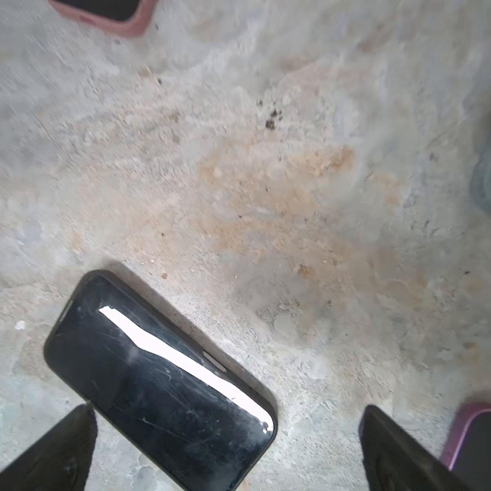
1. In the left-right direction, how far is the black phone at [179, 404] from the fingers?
Left: 2.4 cm
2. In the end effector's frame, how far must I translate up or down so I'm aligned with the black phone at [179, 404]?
Down: 6.3 cm
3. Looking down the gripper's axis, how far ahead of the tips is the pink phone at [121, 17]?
15.2 cm
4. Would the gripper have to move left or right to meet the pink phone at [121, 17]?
Left
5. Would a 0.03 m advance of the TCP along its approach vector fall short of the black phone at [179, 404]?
Yes
